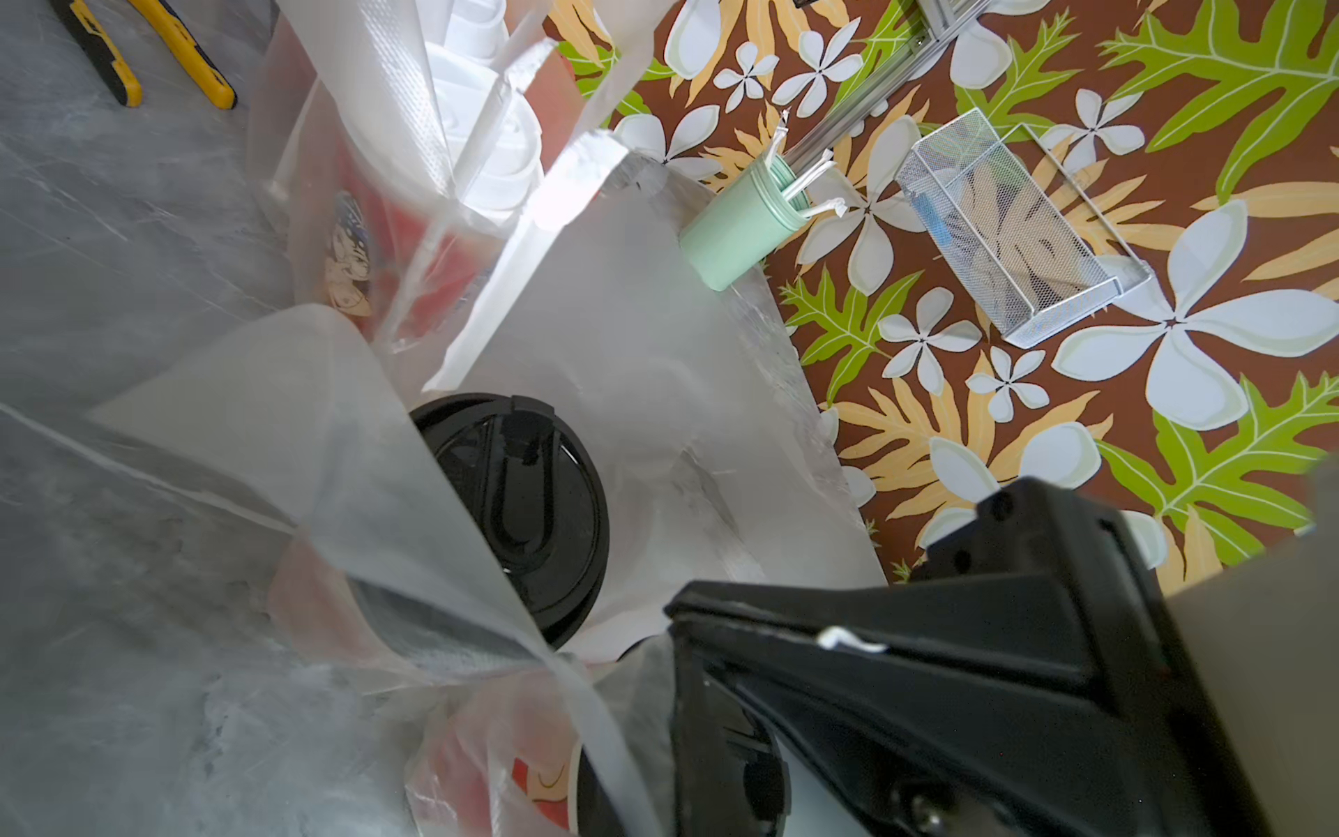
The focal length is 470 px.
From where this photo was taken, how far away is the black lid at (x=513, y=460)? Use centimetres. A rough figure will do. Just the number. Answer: 16
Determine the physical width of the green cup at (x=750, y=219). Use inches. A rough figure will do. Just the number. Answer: 4
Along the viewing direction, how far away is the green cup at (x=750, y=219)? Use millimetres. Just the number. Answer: 608
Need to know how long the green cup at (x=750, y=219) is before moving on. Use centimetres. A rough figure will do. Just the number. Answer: 15
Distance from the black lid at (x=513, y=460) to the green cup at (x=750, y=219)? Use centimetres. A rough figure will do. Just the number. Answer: 54
